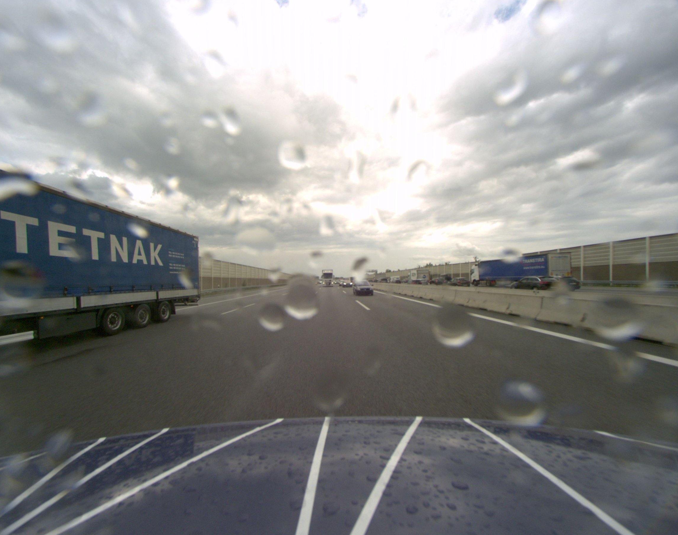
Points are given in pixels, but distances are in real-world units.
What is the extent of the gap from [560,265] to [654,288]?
292 inches

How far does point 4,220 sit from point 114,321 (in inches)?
150

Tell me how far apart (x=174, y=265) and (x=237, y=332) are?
16.9 feet

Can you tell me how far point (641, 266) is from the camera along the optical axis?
33.9m

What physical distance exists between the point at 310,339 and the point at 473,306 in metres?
8.91

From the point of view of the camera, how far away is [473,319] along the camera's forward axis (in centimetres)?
1048

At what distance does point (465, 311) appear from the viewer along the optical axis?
40.8 ft

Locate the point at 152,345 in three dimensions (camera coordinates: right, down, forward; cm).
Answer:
(-513, 215, 708)

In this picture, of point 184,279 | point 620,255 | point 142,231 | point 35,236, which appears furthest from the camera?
point 620,255

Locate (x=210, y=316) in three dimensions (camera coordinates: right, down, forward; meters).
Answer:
(-6.33, 2.43, 12.86)

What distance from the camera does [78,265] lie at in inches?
275

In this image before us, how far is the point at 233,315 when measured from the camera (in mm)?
13327

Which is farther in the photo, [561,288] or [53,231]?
[561,288]

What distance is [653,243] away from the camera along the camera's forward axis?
108ft

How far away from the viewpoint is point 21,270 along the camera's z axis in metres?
5.64

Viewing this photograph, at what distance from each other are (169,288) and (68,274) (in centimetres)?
437

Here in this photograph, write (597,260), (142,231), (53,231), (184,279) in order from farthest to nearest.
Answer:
(597,260), (184,279), (142,231), (53,231)

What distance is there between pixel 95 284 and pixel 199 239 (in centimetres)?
680

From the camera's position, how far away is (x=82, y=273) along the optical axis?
23.2ft

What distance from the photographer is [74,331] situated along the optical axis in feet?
22.1

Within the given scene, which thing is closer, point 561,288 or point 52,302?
point 52,302

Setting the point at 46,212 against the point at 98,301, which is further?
the point at 98,301

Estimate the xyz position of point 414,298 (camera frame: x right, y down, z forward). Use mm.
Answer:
(5810, 2413, 21094)
